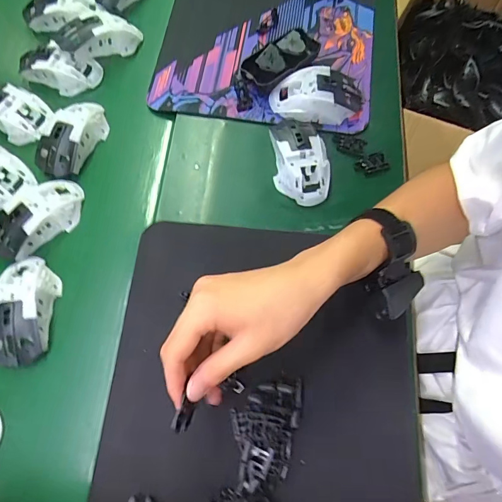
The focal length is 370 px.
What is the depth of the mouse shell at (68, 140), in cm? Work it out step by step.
Endpoints: (98, 103), (43, 173)
Physical span ≈ 11.1 cm
Span in the image = √((98 − 43)² + (173 − 103)²) = 89 px
Distance from the camera = focal length × physical span / span in the image = 370 × 11.1 / 89 = 46.1 cm
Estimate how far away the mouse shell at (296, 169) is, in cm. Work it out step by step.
Endpoints: (297, 121), (304, 207)
Physical span ≈ 10.3 cm
Span in the image = √((304 − 297)² + (207 − 121)²) = 86 px
Distance from the camera = focal length × physical span / span in the image = 370 × 10.3 / 86 = 44.3 cm
